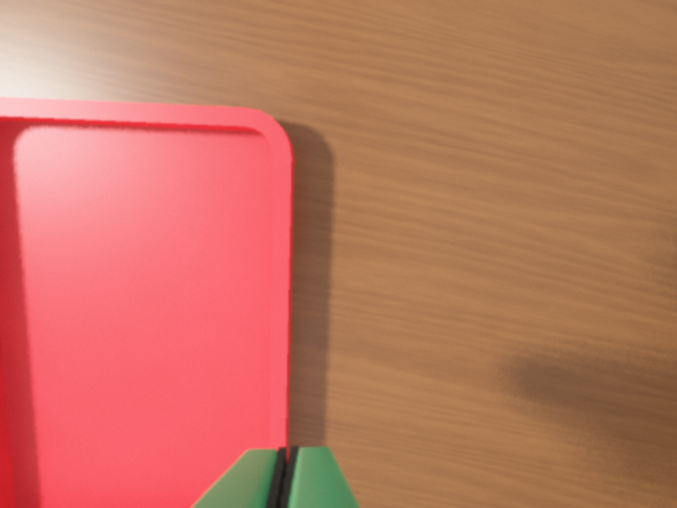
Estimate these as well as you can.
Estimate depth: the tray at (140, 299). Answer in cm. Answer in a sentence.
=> The tray at (140, 299) sits 18.8cm from the camera.
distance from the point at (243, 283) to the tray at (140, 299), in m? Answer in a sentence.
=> The point at (243, 283) and the tray at (140, 299) sit about 0.043m from each other.
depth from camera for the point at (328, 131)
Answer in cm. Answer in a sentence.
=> Looking through the camera, the point at (328, 131) is about 18.3cm away.
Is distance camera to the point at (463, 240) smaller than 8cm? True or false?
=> False
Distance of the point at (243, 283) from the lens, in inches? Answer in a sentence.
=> The point at (243, 283) appears at a camera distance of 7.4in.
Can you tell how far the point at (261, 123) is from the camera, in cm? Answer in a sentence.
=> The distance between the lens and the point at (261, 123) is 16.1cm.
